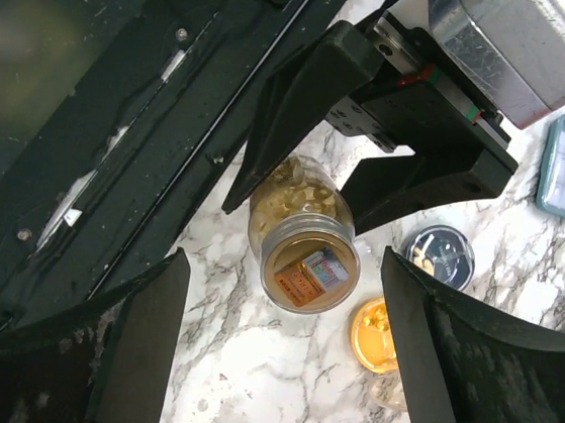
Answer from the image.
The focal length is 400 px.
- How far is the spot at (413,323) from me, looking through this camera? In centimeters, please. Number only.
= 10.7
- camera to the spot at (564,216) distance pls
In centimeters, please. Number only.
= 42.3
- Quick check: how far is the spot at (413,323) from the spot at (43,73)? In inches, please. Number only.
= 16.1
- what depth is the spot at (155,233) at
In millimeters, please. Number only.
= 384
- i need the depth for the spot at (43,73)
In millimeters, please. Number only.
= 379
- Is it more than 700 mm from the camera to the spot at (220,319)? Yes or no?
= No
